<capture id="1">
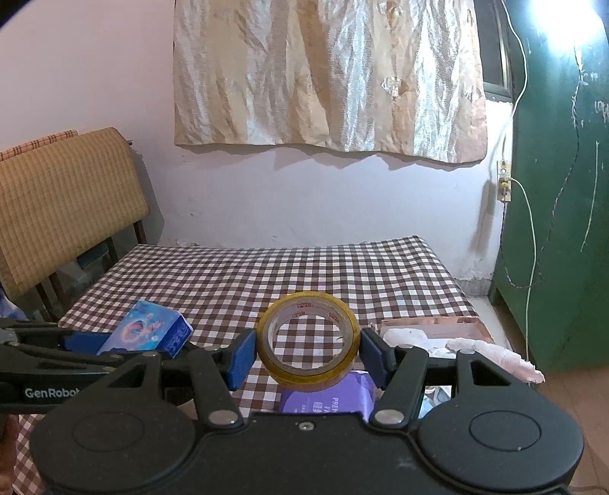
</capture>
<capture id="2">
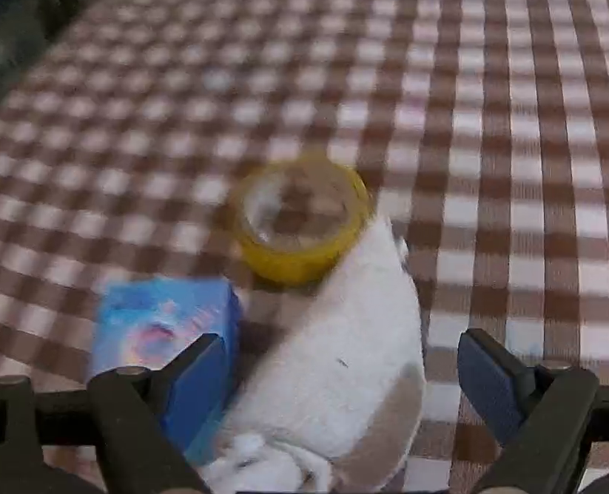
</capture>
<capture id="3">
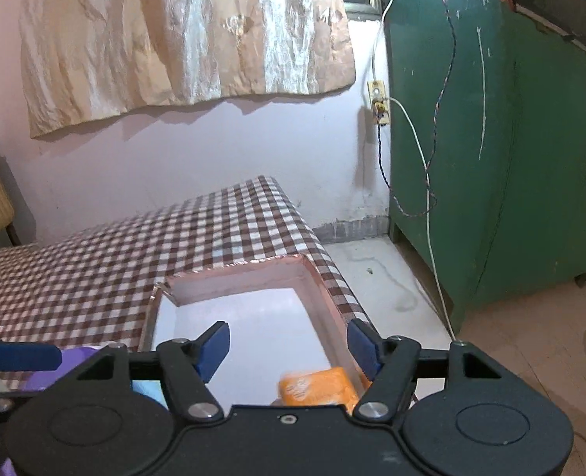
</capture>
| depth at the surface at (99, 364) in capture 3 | 0.065 meters |
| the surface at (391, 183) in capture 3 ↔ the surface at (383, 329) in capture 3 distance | 0.567 meters |
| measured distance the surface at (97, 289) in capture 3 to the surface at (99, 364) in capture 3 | 0.385 meters |
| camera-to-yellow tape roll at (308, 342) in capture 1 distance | 0.430 meters |
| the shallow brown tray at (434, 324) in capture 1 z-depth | 0.409 meters |
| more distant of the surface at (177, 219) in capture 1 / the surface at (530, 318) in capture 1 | the surface at (177, 219) in capture 1 |
